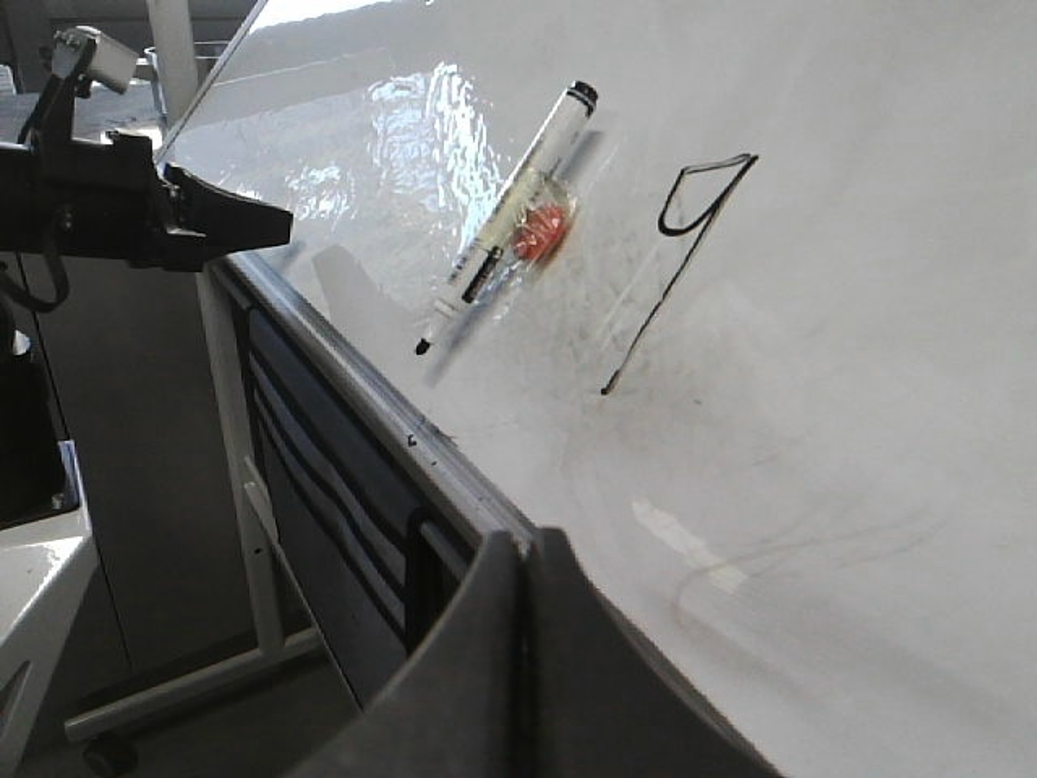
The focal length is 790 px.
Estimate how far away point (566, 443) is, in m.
0.296
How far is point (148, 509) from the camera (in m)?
1.112
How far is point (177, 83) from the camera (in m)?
0.889
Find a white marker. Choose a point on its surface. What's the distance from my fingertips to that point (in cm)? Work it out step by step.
Where the fingertips would meet: pixel (529, 587), depth ≈ 11.7 cm
White marker: pixel (553, 145), depth ≈ 34.5 cm
Ahead = object depth - fingertip depth = 34.5 - 11.7 = 22.8 cm
Right of the fingertips ≈ 1.2 cm
Down from the fingertips ≈ -13.1 cm
Straight-line distance = √(ahead² + right² + down²) = √(22.8² + 1.2² + (-13.1)²) = 26.3 cm
